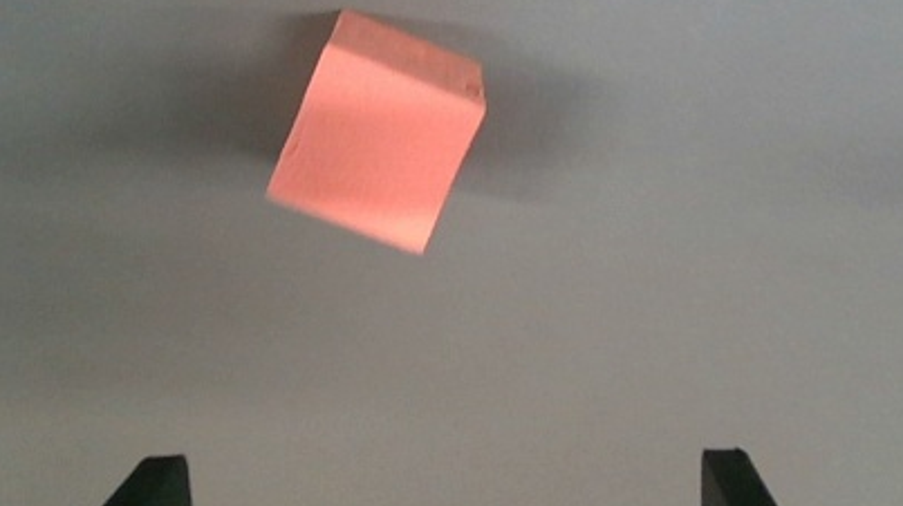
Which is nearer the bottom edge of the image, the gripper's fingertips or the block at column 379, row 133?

The gripper's fingertips are closer to the bottom edge than the block at column 379, row 133.

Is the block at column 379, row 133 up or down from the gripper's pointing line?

Move up.

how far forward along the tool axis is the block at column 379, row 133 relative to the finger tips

About 5.8 inches along the axis.

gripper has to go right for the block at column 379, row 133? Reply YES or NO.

NO

